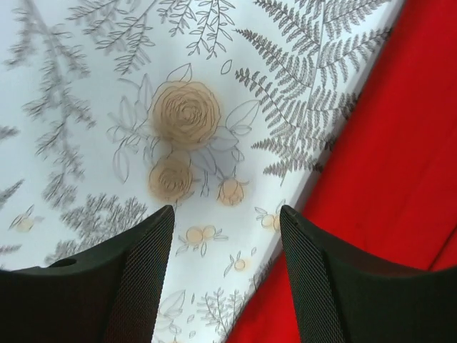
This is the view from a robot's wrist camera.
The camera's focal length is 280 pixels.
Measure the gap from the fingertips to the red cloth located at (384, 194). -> 126 millimeters
